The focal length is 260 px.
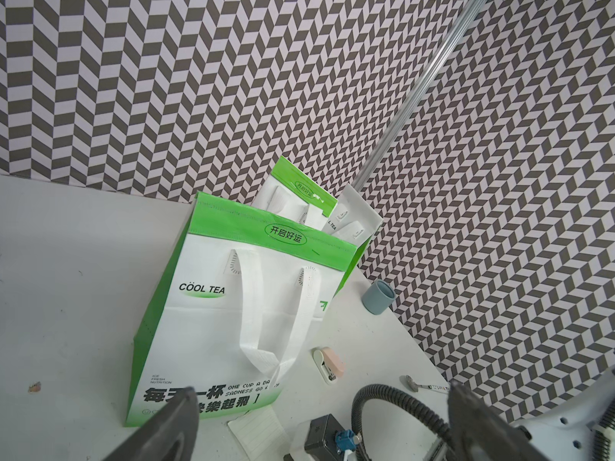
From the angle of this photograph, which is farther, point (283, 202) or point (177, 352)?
point (283, 202)

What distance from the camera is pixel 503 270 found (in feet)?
2.19

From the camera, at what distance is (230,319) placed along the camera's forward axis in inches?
10.77

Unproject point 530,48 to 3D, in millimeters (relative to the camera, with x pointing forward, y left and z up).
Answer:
(665, -552, 425)

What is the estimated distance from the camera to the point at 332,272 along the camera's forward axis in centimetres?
32.5

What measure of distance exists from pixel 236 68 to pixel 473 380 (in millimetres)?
940

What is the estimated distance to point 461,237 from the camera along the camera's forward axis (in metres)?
0.74

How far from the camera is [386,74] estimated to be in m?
0.77

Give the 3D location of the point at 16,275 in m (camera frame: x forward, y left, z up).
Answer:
(0.347, 0.388, -0.057)

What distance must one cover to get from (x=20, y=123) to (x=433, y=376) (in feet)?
3.22

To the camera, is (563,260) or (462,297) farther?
(462,297)

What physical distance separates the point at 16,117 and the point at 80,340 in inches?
14.55

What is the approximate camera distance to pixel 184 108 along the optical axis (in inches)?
21.70

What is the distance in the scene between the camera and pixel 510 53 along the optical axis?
0.69 metres

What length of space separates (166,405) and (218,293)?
187mm

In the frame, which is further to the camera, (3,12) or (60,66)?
(60,66)

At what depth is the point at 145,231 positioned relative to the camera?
0.52 m

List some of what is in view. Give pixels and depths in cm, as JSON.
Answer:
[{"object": "pinkish-white stapler", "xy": [329, 365], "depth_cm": 48.0}]
